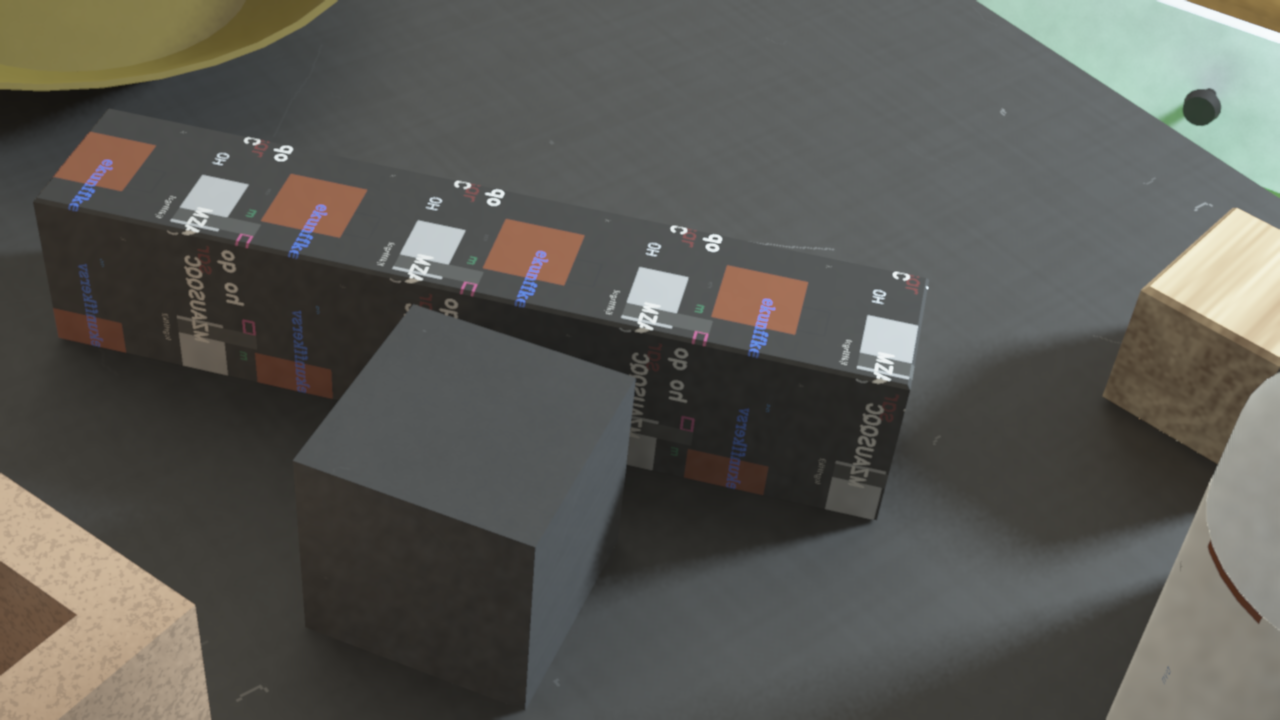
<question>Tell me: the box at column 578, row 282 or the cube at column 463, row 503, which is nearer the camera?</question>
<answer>the cube</answer>
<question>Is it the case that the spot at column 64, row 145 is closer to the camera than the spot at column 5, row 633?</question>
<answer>no</answer>
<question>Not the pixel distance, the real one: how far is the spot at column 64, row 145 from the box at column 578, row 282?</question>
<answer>17.8 cm</answer>
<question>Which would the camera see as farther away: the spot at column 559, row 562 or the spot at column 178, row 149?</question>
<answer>the spot at column 178, row 149</answer>
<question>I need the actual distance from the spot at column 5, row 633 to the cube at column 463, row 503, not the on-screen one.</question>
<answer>8.5 cm</answer>
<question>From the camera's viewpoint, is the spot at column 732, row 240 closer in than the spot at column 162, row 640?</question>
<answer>no</answer>
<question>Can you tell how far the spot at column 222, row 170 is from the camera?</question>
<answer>42.0 cm</answer>
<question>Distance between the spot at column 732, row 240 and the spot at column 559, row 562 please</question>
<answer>10.0 cm</answer>
